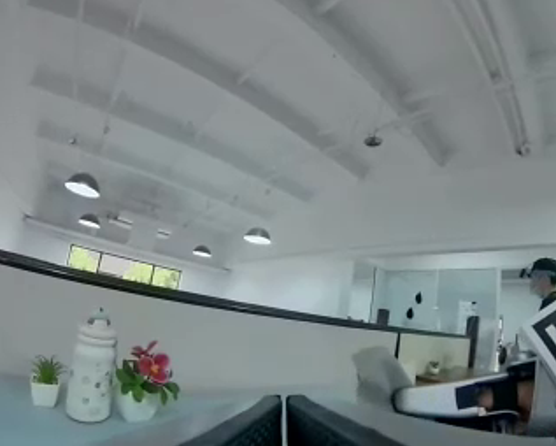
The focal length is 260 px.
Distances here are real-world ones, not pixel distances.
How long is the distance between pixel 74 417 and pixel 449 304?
576.6cm

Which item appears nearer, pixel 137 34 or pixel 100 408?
pixel 100 408

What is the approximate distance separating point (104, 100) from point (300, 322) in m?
4.47

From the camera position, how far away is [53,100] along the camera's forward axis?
10.883ft

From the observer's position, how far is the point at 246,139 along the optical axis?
448.3cm

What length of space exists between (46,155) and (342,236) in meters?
6.20

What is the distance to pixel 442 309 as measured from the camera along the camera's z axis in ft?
14.98

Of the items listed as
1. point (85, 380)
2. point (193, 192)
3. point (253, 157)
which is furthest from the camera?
point (193, 192)

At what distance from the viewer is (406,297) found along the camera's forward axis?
523.8 centimetres

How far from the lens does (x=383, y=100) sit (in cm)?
297.9

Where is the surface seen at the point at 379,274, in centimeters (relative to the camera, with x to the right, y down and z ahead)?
(227.8, 111.7, 559.2)

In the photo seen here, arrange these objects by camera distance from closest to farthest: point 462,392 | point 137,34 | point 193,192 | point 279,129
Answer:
point 462,392 → point 137,34 → point 279,129 → point 193,192

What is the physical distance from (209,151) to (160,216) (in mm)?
2475

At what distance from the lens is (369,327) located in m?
1.11

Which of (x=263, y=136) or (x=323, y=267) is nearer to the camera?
(x=263, y=136)

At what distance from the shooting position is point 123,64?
3048mm

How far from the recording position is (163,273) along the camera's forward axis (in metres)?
5.42

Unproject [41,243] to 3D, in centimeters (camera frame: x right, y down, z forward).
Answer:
(-525.0, 26.2, 473.3)

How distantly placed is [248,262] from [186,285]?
1681 mm

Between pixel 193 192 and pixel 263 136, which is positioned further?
pixel 193 192

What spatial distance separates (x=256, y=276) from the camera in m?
6.24

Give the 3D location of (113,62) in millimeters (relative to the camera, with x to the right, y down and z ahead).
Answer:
(-2147, -2198, 2999)

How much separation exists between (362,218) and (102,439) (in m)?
4.96
